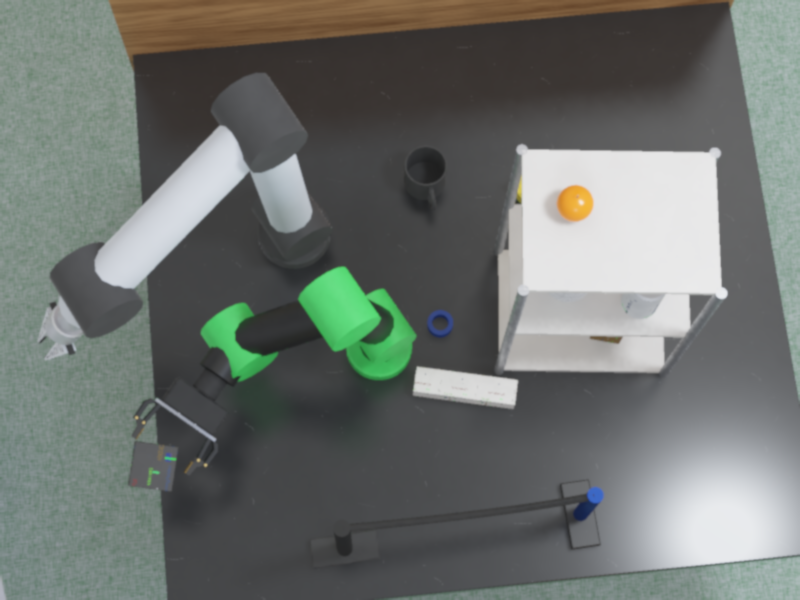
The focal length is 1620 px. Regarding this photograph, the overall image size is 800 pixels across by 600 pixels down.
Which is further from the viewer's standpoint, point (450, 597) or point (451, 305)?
point (450, 597)

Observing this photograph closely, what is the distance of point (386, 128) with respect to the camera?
3253mm

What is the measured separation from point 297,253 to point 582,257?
69.0 cm

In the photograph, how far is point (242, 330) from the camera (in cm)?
280.5

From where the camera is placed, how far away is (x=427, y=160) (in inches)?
126.83

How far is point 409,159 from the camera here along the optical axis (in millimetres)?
3171

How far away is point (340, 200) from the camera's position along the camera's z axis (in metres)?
3.210

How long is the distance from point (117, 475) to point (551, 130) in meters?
1.275

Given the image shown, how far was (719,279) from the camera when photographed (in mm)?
2603

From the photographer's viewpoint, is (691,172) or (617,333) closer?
(691,172)

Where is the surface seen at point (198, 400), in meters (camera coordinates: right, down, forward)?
(-0.350, 0.175, 2.822)

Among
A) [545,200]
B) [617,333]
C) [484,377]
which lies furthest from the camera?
[484,377]

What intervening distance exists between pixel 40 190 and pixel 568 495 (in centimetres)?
157.2

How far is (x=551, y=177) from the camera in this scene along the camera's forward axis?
2647 millimetres

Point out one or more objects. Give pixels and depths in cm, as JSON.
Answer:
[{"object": "box", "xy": [465, 387], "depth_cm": 306.9}]

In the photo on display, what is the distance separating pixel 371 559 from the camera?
3.004m

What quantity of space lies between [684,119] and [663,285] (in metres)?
0.765

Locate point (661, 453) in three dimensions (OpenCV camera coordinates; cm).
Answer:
(49.5, 29.1, 307.8)
